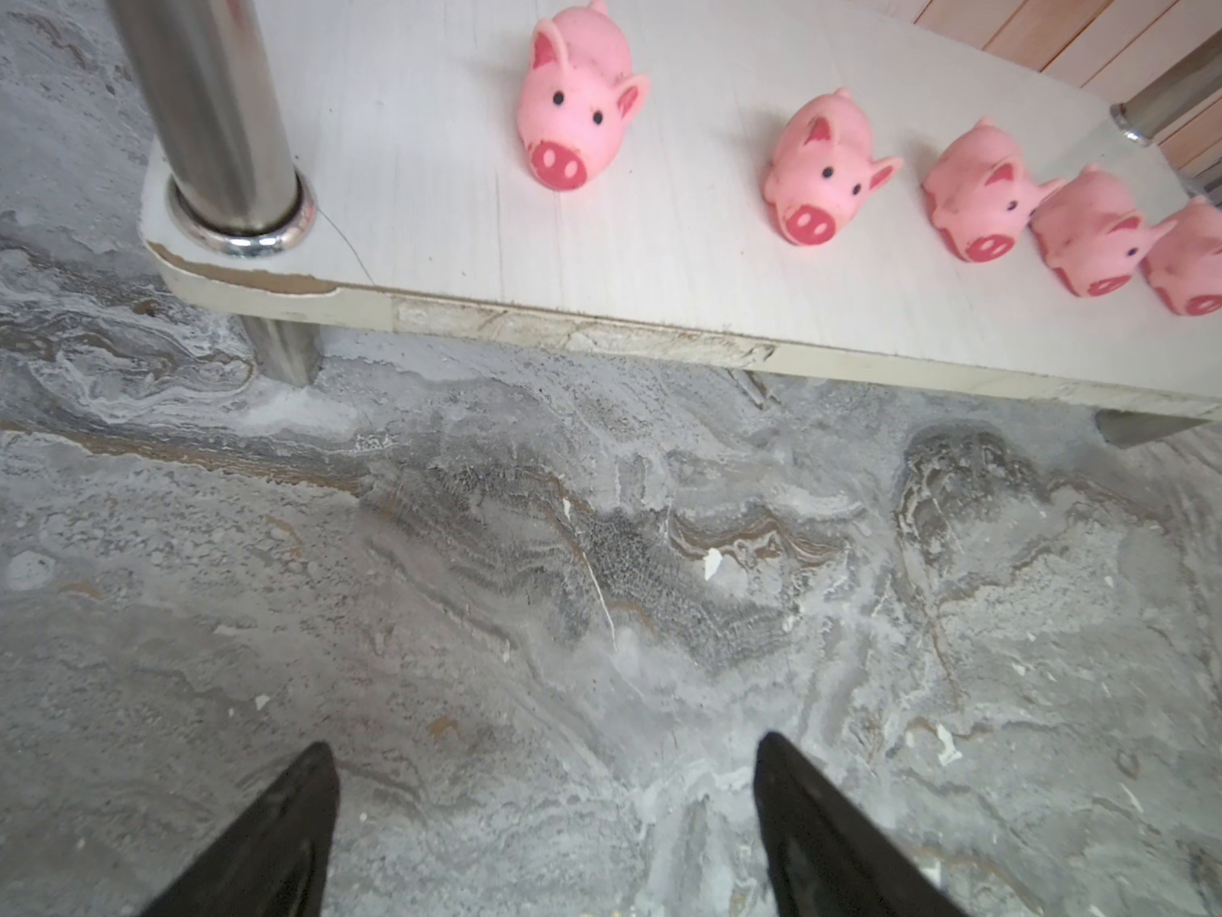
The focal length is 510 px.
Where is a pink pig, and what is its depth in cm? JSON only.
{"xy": [583, 93], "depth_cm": 13.3}
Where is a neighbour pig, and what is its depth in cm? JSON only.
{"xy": [1092, 231], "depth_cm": 20.6}
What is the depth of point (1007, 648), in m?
0.230
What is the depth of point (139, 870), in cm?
12.6
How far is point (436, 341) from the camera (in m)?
0.198
